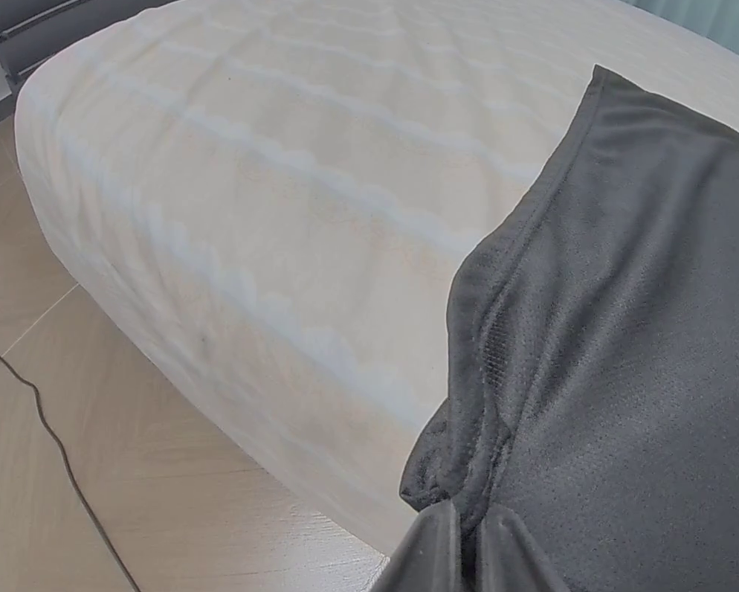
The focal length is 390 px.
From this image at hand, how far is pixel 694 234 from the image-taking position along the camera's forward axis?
16.5 centimetres

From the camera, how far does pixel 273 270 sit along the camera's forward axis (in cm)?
17.9

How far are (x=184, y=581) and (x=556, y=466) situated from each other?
1.805 ft

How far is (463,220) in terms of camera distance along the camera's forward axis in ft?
0.60

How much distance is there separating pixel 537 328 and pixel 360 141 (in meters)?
0.16

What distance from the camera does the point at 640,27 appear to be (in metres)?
0.60

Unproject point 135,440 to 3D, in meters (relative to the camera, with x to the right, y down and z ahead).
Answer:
(-0.370, 0.214, 0.553)

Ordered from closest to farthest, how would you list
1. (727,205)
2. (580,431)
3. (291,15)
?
(580,431)
(727,205)
(291,15)

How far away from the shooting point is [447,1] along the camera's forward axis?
0.52 meters

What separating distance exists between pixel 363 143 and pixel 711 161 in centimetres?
25.9

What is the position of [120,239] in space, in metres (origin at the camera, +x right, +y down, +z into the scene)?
(-0.165, -0.037, 0.241)

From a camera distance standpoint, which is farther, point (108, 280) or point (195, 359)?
point (108, 280)

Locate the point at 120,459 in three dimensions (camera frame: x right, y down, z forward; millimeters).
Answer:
(-393, 238, 535)

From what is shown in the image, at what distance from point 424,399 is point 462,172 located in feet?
0.43

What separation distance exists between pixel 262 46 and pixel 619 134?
13.33 inches

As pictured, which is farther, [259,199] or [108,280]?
[108,280]

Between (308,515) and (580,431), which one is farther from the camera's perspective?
(308,515)

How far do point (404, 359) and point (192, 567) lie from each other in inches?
20.17

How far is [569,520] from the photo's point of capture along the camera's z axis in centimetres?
9.5

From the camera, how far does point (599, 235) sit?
0.16 m

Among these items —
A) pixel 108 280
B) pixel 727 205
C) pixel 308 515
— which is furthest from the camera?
pixel 308 515

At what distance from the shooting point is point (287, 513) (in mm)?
485

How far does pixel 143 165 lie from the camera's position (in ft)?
0.78
